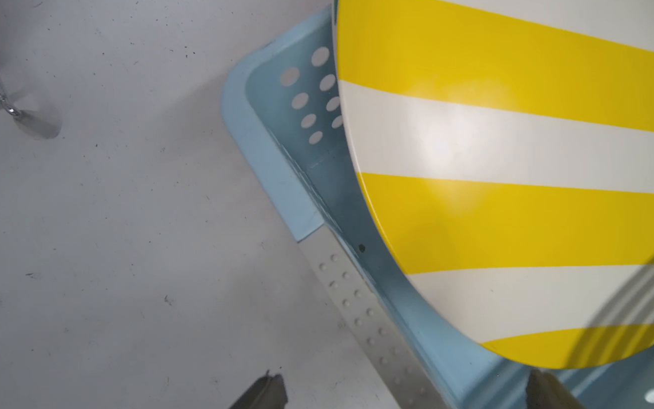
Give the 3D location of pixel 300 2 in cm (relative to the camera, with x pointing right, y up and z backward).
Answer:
(-1.7, 13.4, -23.8)

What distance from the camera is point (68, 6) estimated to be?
257 millimetres

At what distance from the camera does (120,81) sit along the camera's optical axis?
0.780 feet

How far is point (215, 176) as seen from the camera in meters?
0.214

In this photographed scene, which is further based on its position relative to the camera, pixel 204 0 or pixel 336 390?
pixel 204 0

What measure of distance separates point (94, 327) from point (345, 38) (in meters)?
0.193

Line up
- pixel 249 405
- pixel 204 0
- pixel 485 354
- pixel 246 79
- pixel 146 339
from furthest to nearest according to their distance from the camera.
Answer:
pixel 204 0, pixel 146 339, pixel 485 354, pixel 246 79, pixel 249 405

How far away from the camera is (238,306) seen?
194mm

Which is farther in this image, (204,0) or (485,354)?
(204,0)

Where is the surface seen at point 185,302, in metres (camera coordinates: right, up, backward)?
(-0.075, -0.050, -0.199)

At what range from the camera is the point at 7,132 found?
237mm

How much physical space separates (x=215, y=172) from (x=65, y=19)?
15.5cm

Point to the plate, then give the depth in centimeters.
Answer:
(547, 107), 13.6 centimeters

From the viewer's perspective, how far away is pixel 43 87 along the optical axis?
242 mm

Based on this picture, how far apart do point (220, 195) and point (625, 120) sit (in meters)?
0.219

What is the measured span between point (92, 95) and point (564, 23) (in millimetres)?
272

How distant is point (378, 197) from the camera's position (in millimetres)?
132

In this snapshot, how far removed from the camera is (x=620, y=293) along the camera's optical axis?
0.149 meters
